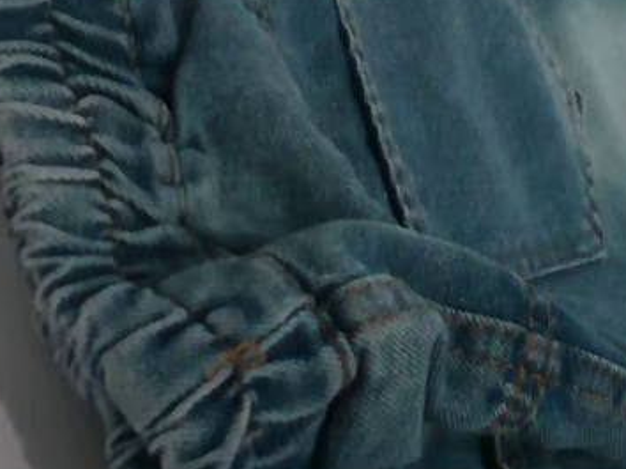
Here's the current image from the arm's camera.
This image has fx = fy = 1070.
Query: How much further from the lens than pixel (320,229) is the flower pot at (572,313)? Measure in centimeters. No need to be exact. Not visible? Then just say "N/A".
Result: N/A
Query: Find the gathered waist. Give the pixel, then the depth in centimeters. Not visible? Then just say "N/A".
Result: (69,156), 22 cm
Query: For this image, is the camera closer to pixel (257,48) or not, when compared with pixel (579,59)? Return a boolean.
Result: true
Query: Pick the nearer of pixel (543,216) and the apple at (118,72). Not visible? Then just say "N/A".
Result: N/A
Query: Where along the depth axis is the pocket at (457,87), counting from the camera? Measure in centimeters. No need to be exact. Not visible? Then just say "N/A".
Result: approx. 35 cm
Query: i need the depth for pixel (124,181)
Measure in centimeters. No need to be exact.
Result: approx. 23 cm
